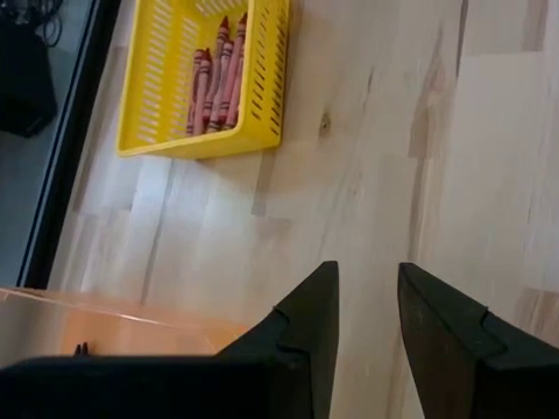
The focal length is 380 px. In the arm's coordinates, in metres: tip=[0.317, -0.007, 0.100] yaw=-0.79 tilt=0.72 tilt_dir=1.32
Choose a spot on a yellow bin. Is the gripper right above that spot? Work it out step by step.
Yellow bin: at (264, 86)
Spot straight below the gripper: (437, 293)
Error right in the picture: about -0.095 m
Error up in the picture: about 0.132 m
Picture right, in the arm's axes = (cos(yaw), sin(yaw)) = (cos(-0.79), sin(-0.79)) = (0.704, -0.710)
Picture up, in the arm's axes = (-sin(yaw), cos(yaw)) = (0.710, 0.704)
Move = error right * picture right + error up * picture up = -0.095 * (0.704, -0.710) + 0.132 * (0.710, 0.704) = (0.027, 0.160) m
Goal = tip + move = (0.317, -0.007) + (0.027, 0.160) = (0.344, 0.153) m
Length of the move = sqrt(0.027^2 + 0.160^2) = 0.162 m
Lined up (within 0.02 m)? 0.162 >= 0.02, so no
